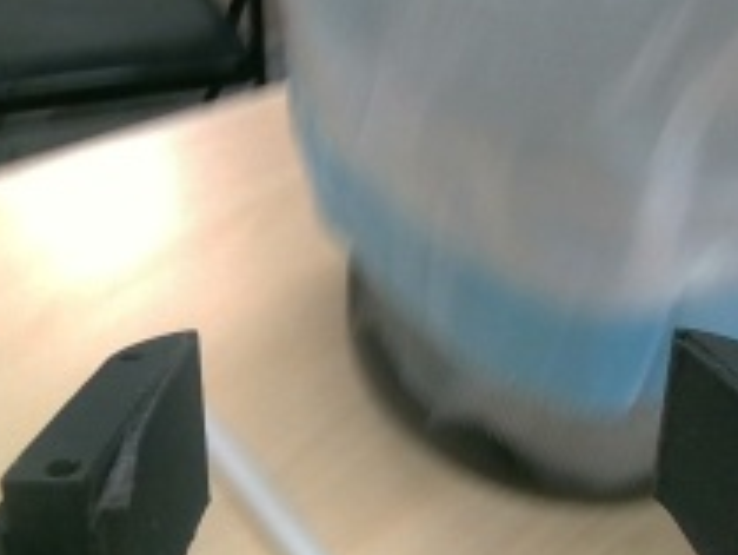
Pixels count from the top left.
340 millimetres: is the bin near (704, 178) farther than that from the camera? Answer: no
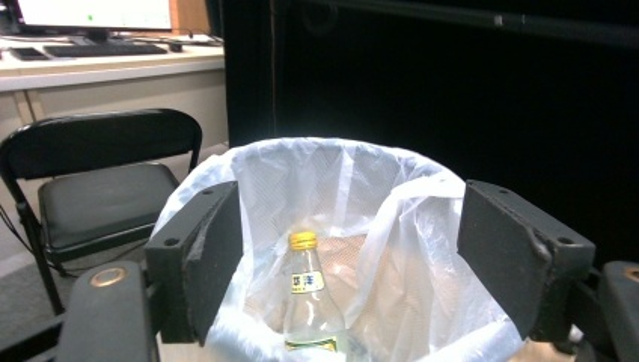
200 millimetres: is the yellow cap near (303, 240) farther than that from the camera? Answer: yes
